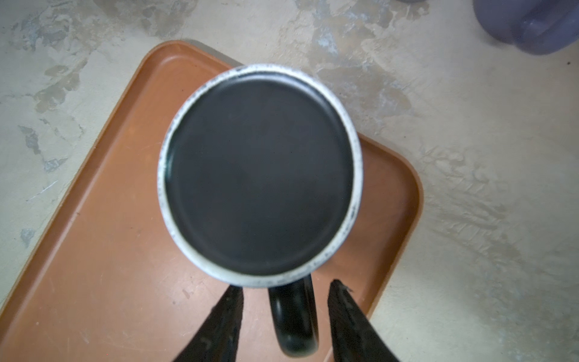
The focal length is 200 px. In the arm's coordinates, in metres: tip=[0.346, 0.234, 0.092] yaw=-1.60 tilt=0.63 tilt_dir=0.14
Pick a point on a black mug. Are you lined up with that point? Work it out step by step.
Black mug: pixel (260, 175)
Going straight down, the gripper lands at: (283, 294)
Error right in the picture: about -0.005 m
Error up in the picture: about 0.049 m
Picture right, in the arm's axes = (cos(yaw), sin(yaw)) = (cos(-1.60), sin(-1.60)) = (-0.029, -1.000)
Picture up, in the arm's axes = (-sin(yaw), cos(yaw)) = (1.000, -0.029)
Move = error right * picture right + error up * picture up = -0.005 * (-0.029, -1.000) + 0.049 * (1.000, -0.029) = (0.049, 0.004) m
Target = tip + move = (0.346, 0.234) + (0.049, 0.004) = (0.395, 0.238) m
Length of the move = sqrt(0.049^2 + 0.004^2) = 0.049 m
Lined up (within 0.02 m)? 0.049 >= 0.02, so no
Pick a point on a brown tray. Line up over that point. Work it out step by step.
Brown tray: pixel (94, 282)
Going straight down, the gripper lands at: (283, 294)
Error right in the picture: about -0.184 m
Error up in the picture: about -0.022 m (measured in the arm's xy plane; from this camera angle, the point appears above the landing spot)
Picture right, in the arm's axes = (cos(yaw), sin(yaw)) = (cos(-1.60), sin(-1.60)) = (-0.029, -1.000)
Picture up, in the arm's axes = (-sin(yaw), cos(yaw)) = (1.000, -0.029)
Move = error right * picture right + error up * picture up = -0.184 * (-0.029, -1.000) + (-0.022) * (1.000, -0.029) = (-0.017, 0.185) m
Target = tip + move = (0.346, 0.234) + (-0.017, 0.185) = (0.329, 0.419) m
Length of the move = sqrt((-0.017)^2 + 0.185^2) = 0.186 m
Lined up before the move (within 0.02 m)? 0.186 >= 0.02, so no
